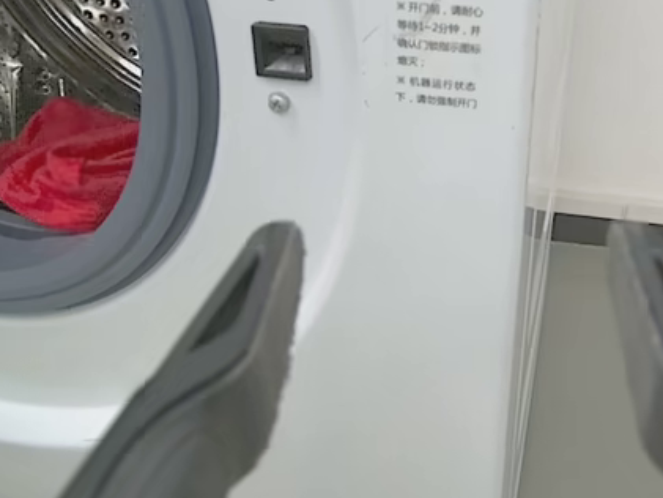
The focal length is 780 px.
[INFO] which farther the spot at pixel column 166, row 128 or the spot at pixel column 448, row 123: The spot at pixel column 166, row 128
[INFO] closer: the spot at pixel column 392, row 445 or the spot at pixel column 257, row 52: The spot at pixel column 257, row 52
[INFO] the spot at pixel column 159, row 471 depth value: 7.7 cm
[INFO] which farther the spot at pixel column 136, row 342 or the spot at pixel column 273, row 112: The spot at pixel column 136, row 342
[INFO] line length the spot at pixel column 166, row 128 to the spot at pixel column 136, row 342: 14.5 cm
